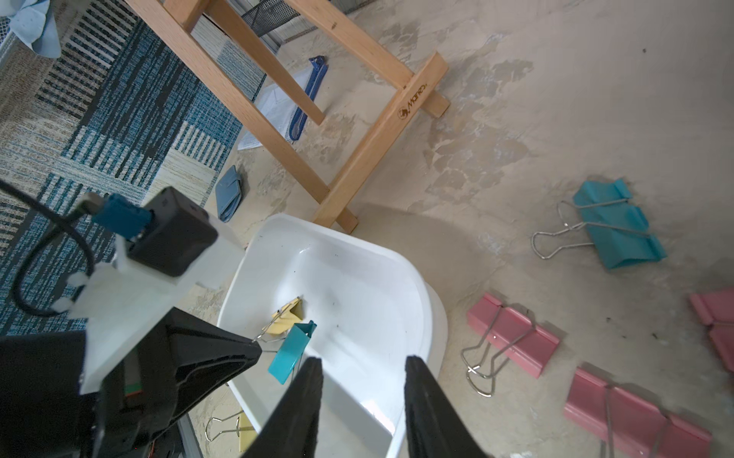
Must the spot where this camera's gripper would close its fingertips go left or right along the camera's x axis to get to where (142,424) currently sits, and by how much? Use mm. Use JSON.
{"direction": "left", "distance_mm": 112}

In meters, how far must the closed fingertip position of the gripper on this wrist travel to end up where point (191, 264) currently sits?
0.103

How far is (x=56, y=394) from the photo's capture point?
0.119m

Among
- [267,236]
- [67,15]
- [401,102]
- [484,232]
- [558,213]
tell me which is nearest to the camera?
[558,213]

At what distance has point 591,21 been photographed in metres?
0.220

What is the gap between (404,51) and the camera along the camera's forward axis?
36.1 cm

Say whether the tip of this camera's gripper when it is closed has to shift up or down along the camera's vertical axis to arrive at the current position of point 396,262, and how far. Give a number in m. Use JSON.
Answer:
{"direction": "up", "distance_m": 0.027}

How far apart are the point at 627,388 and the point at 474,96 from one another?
0.806ft

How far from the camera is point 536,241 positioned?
19.3cm

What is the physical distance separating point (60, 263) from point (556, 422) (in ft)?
2.769

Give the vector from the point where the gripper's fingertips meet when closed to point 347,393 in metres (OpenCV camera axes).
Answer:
(-0.015, 0.095, 0.146)

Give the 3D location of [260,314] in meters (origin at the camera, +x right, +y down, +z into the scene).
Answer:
(-0.128, 0.104, 0.326)

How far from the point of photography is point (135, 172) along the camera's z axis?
589 millimetres

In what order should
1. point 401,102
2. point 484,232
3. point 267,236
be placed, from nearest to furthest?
point 484,232
point 401,102
point 267,236

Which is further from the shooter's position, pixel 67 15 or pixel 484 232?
pixel 67 15

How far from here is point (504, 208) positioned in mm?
214

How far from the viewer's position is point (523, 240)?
0.198m

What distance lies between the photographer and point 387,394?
220 mm

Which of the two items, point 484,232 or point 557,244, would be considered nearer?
point 557,244

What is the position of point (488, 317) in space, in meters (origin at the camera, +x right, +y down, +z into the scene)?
(0.089, 0.060, 0.182)

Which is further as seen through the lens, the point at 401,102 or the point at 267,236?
the point at 267,236

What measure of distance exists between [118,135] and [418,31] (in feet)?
2.105

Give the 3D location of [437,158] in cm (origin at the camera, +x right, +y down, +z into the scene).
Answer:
(7.9, -6.6, 26.9)

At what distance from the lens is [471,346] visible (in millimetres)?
196

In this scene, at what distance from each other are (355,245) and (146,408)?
14.9 centimetres

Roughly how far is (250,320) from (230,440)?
0.469 ft

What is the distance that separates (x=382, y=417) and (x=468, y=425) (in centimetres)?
7.0
